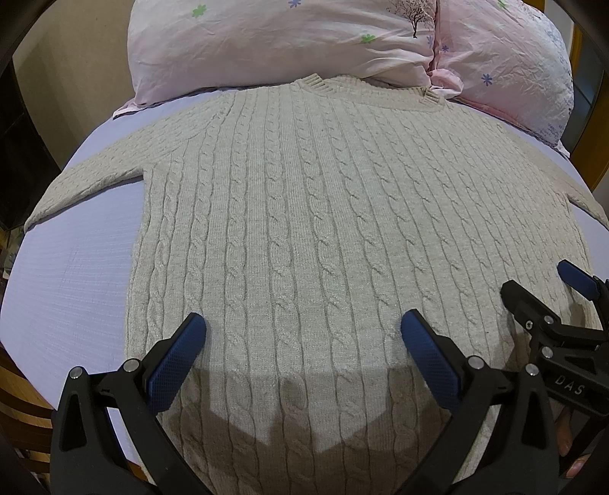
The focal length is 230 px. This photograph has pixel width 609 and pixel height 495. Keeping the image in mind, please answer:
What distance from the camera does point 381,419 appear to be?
0.273 feet

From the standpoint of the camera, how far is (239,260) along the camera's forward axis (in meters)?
0.126

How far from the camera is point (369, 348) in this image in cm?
10.1

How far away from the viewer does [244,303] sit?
0.115 meters

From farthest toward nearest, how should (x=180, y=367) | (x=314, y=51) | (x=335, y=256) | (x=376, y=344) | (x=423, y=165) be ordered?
(x=314, y=51) → (x=423, y=165) → (x=335, y=256) → (x=376, y=344) → (x=180, y=367)

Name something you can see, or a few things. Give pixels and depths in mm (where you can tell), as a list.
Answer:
- sweater (324, 229): 137 mm
- bed sheet (80, 289)

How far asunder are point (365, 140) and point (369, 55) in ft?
0.638

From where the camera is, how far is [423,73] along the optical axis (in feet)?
0.846

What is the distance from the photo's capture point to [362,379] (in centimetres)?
9.4

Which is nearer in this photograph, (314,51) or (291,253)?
(291,253)

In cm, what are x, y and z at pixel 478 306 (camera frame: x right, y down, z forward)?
(10.3, 3.4, 10.7)

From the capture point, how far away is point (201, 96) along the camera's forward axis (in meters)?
0.262

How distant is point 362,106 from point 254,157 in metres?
0.150

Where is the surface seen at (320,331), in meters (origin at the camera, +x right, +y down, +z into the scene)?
(0.008, 0.039, 0.106)

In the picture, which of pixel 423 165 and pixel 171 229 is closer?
pixel 171 229

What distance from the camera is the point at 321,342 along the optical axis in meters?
0.104

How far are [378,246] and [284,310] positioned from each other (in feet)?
0.208

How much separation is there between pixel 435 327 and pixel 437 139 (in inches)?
7.65
